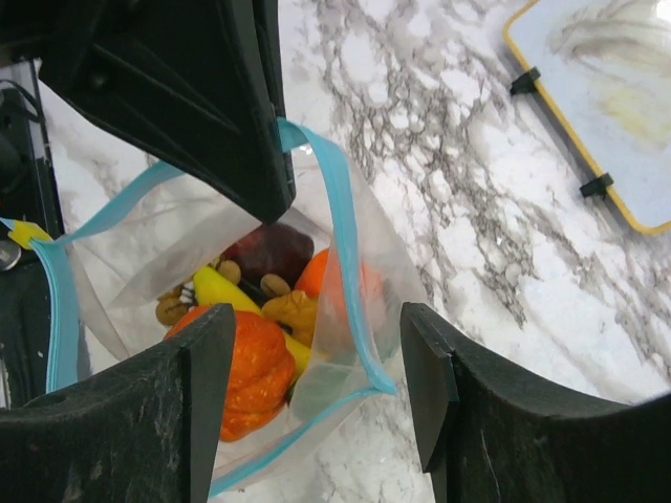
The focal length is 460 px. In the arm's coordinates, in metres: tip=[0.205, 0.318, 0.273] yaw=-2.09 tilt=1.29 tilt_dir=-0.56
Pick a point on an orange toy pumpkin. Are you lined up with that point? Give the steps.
Orange toy pumpkin: at (260, 374)
Spot straight below the gripper: (303, 372)
Error right in the image ≈ -0.023 m
Error up in the image ≈ -0.004 m
Image right, in the arm's axes = (cos(yaw), sin(yaw)) = (cos(-2.09), sin(-2.09)) = (-0.496, -0.868)
Image up, in the arm's axes = (-sin(yaw), cos(yaw)) = (0.868, -0.496)
Move = error right · image right + error up · image up = -0.023 · (-0.496, -0.868) + (-0.004) · (0.868, -0.496) = (0.008, 0.022) m
Target = tip + move = (0.205, 0.318) + (0.008, 0.022) = (0.213, 0.340) m
Length of the move = √(0.008² + 0.022²) = 0.023 m
Lined up (within 0.02 m)? 0.023 ≥ 0.02, so no
